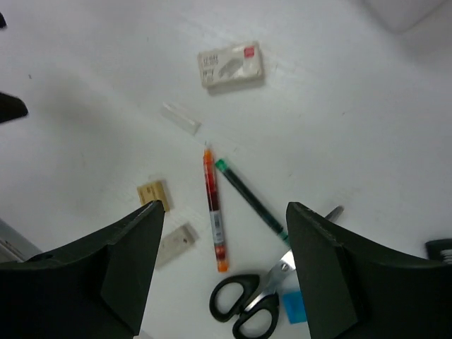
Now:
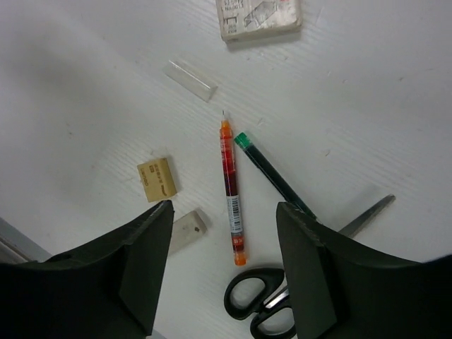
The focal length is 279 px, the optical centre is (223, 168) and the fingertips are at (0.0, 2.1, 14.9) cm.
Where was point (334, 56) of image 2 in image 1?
[290, 97]
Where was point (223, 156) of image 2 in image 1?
[206, 178]
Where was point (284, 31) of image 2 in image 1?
[250, 79]
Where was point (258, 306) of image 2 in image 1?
[238, 309]
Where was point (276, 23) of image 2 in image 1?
[243, 74]
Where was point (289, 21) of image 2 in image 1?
[253, 72]
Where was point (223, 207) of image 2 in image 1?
[208, 222]
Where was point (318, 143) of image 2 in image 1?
[282, 166]
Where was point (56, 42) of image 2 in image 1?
[77, 90]
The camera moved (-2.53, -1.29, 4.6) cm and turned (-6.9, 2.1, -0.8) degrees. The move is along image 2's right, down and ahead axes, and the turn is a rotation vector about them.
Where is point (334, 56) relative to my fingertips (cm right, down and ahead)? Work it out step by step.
Match in image 1: (290, 97)
Lens distortion: small
Corrected for the turn = (290, 97) rotated by (6.9, -2.1, 0.8) degrees = (283, 62)
Parallax in x = 283 - 334 = -51 px
Pixels from centre = 283 - 223 = 60 px
Depth = (focal length * move right - pixels from centre * move ahead) / parallax = (279 * (-2.53) - 60 * 4.6) / (-51) = (-705.87 - 276) / (-51) = -981.87 / (-51) = 19.3 cm
Right of the camera = (x - centre x) * depth / focal length = (334 - 223) * 19.3 / 279 = 7.7 cm
Down from the camera = (y - centre y) * depth / focal length = (56 - 168) * 19.3 / 279 = -7.7 cm
Offset = (right, down, depth) - fingertips = (7.7, -7.7, 19.3) - (0.0, 2.1, 14.9) = (7.7, -9.8, 4.4) cm
Between the fingers? no
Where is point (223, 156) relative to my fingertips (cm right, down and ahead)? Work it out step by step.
Match in image 1: (206, 178)
Lens distortion: small
Corrected for the turn = (206, 178) rotated by (6.9, -2.1, 0.8) degrees = (196, 144)
Parallax in x = 196 - 223 = -27 px
Pixels from centre = 196 - 223 = -27 px
Depth = (focal length * move right - pixels from centre * move ahead) / parallax = (279 * (-2.53) - (-27) * 4.6) / (-27) = (-705.87 - (-124.2)) / (-27) = -581.67 / (-27) = 21.5 cm
Right of the camera = (x - centre x) * depth / focal length = (223 - 223) * 21.5 / 279 = 0.0 cm
Down from the camera = (y - centre y) * depth / focal length = (156 - 168) * 21.5 / 279 = -0.9 cm
Offset = (right, down, depth) - fingertips = (0.0, -0.9, 21.5) - (0.0, 2.1, 14.9) = (0.0, -3.0, 6.6) cm
Between the fingers? no
